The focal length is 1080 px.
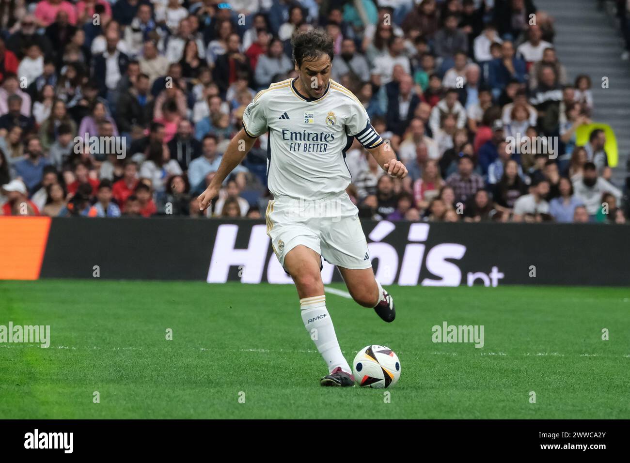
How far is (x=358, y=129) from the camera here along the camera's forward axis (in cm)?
780

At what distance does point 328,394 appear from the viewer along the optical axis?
6.94m

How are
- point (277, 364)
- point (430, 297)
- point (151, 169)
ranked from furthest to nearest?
point (151, 169) > point (430, 297) > point (277, 364)

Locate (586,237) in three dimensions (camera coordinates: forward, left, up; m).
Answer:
(16.48, -4.14, -0.08)

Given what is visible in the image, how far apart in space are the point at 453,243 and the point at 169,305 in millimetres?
5071

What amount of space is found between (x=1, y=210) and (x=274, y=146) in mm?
9976

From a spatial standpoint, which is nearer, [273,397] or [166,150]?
[273,397]

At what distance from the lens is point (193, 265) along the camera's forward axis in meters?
16.1

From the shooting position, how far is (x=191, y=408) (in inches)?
249

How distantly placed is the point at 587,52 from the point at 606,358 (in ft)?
49.2

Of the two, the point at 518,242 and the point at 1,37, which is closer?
the point at 518,242

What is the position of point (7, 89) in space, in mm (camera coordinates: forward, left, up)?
(18531, 5264, 2427)

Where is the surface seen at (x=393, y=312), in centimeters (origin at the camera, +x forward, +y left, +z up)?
(837, -61, -63)

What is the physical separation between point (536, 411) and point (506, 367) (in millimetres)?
2150

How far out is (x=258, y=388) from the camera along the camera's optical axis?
7184mm

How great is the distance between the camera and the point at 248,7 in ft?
67.3

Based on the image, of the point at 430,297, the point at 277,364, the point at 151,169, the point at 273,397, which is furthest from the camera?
the point at 151,169

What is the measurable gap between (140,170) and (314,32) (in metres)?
10.7

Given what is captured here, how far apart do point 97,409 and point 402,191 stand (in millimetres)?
11410

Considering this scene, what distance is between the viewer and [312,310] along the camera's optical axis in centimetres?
741

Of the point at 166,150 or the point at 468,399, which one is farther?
the point at 166,150

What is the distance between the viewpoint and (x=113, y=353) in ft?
29.1
